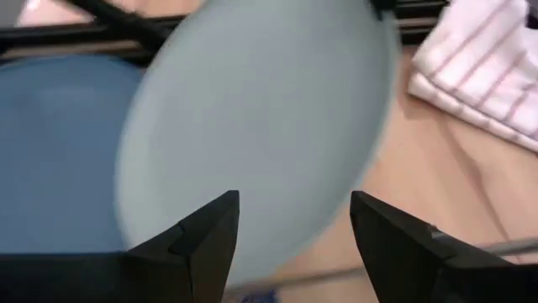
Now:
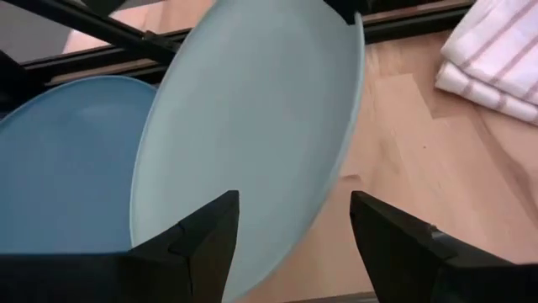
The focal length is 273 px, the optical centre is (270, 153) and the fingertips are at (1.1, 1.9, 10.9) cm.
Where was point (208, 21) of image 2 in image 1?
[207, 10]
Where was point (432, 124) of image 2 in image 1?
[406, 125]
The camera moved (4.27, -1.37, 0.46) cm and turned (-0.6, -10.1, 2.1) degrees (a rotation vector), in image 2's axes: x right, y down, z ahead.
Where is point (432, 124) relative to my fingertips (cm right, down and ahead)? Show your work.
Match in image 1: (406, 125)
Lens distortion: small
Corrected for the turn = (406, 125) rotated by (0.6, 10.1, -2.1) degrees = (471, 112)
Shift in x = 471 − 432 = 39 px
Pixels from centre = 471 − 270 = 201 px
Depth = (focal length × move right − pixels from centre × move ahead) ÷ shift = (273 × 4.27 − 201 × 0.46) ÷ 39 = (1165.71 − 92.46) ÷ 39 = 1073.25 ÷ 39 = 27.5 cm
Right of the camera ≈ 16.5 cm
Down from the camera ≈ -2.9 cm
From the fingertips = (right, down, depth) − fingertips = (16.5, -2.9, 27.5) − (1.1, 1.9, 10.9) = (15.4, -4.8, 16.6) cm
Between the fingers? no
